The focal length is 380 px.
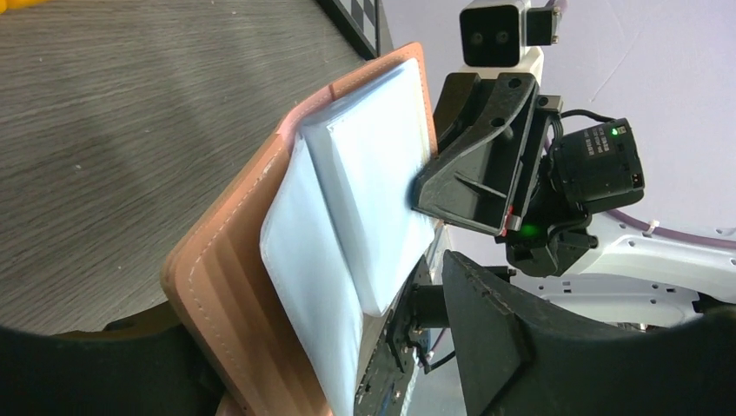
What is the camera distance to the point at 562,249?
345 mm

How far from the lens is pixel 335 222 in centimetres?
13.8

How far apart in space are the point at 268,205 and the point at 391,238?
7.4cm

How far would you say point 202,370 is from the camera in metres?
0.08

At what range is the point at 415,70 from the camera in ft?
0.54

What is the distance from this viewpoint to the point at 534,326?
0.07m

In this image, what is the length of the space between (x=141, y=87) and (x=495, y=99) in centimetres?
20.7

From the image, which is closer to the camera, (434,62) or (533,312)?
(533,312)

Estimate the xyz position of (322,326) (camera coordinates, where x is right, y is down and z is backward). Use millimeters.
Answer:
(-15, 38, -121)

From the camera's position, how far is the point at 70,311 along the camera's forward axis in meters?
0.17

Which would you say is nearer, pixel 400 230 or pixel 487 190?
pixel 400 230

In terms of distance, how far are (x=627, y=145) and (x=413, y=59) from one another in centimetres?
20.8

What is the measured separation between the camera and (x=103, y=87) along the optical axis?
0.636ft

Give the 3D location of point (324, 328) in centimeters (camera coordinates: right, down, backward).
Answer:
(-1.4, 3.9, -12.2)

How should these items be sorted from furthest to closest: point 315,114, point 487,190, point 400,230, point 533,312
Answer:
1. point 487,190
2. point 400,230
3. point 315,114
4. point 533,312

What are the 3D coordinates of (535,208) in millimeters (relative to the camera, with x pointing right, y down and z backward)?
(147, 0, -328)

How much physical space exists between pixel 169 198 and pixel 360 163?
0.14 meters

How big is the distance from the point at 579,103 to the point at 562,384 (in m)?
0.70

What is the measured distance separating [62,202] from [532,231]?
335 mm

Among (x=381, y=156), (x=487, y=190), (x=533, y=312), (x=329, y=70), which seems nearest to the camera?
(x=533, y=312)

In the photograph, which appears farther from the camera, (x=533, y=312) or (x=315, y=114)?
(x=315, y=114)

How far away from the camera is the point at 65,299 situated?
166mm

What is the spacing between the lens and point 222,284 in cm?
8.4
